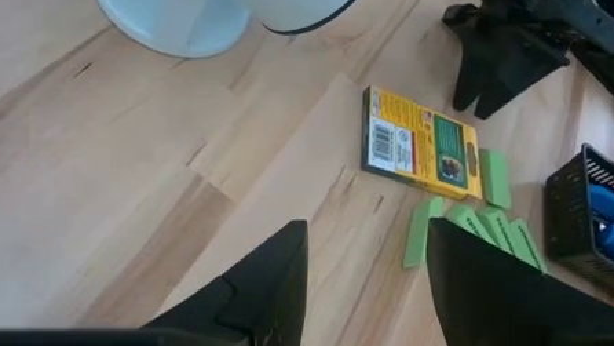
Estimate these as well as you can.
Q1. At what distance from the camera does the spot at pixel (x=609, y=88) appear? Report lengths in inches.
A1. 22.8

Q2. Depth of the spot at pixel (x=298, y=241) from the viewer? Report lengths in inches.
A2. 3.6

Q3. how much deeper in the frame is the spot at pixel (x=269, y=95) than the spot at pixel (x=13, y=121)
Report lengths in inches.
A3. 3.2

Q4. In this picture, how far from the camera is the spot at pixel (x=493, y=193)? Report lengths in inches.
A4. 14.9

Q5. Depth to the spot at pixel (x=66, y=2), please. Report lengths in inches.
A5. 10.8

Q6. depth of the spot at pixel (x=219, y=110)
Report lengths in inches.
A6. 11.6

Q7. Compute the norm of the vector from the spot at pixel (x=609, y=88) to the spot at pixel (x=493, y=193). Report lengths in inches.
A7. 13.7

